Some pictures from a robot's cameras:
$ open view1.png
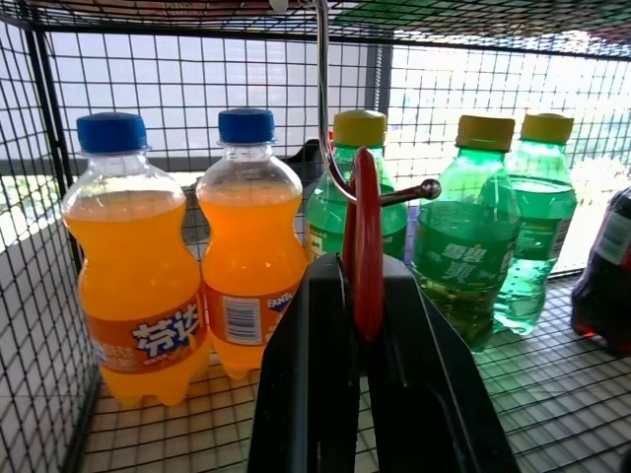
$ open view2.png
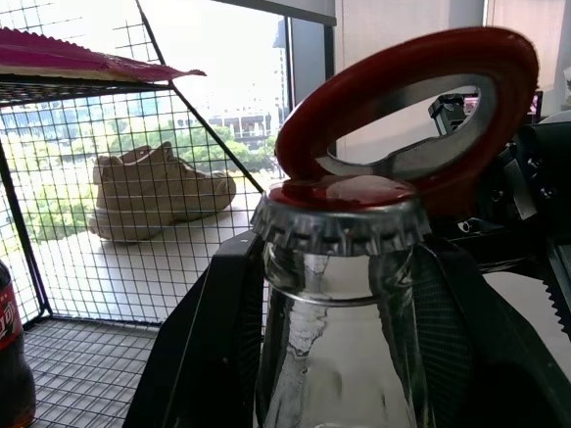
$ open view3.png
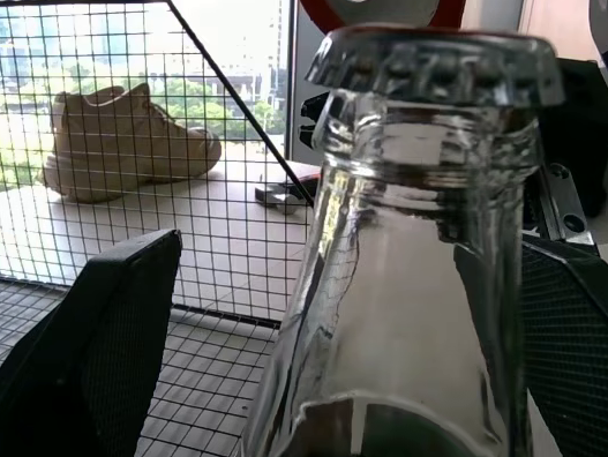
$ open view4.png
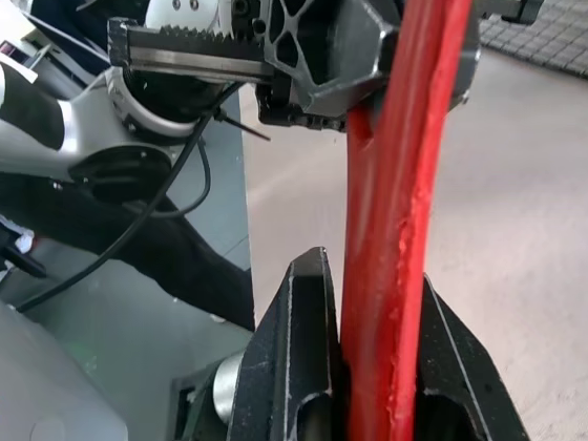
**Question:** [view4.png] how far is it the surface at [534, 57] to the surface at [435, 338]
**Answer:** 256mm

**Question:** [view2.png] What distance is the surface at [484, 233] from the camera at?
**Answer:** 133mm

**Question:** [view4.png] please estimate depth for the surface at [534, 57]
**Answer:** 253mm

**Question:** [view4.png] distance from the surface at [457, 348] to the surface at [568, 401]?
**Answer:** 128mm

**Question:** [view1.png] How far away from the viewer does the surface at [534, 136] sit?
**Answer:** 256mm

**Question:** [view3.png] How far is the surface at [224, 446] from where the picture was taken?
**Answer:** 211mm

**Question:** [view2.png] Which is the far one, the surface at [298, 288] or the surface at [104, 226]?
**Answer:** the surface at [104, 226]

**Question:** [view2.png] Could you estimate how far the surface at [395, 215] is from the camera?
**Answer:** 68mm

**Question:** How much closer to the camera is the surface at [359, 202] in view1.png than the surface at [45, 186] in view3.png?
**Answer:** 473mm

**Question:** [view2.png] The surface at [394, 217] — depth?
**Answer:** 68mm

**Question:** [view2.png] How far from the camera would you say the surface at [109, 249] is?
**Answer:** 536mm

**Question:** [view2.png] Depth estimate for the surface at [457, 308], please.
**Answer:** 65mm

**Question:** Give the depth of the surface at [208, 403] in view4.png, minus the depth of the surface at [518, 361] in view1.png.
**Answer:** 119mm

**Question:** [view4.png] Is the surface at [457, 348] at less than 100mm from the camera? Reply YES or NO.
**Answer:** YES

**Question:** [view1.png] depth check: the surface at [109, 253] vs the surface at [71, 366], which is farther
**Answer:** the surface at [71, 366]

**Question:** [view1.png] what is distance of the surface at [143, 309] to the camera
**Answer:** 194mm

